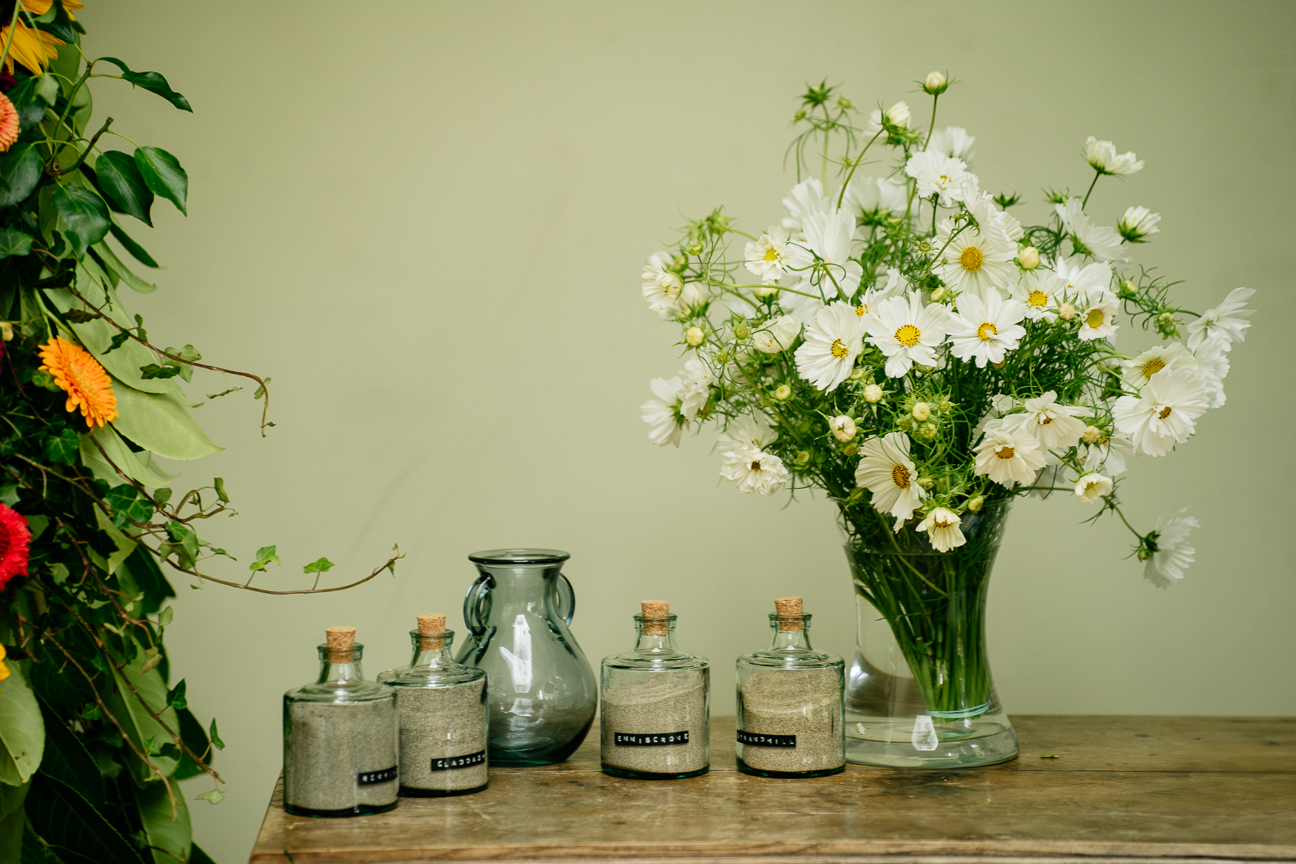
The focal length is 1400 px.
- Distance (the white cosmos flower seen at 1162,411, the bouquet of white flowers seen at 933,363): 0.157 m
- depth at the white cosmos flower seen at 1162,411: 0.930 m
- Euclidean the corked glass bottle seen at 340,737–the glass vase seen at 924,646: 0.416 m
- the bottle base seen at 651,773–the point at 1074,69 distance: 0.818 m
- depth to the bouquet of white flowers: 0.918 m
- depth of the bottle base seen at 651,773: 0.999 m
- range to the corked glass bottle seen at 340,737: 0.916 m
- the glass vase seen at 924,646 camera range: 1.014 m
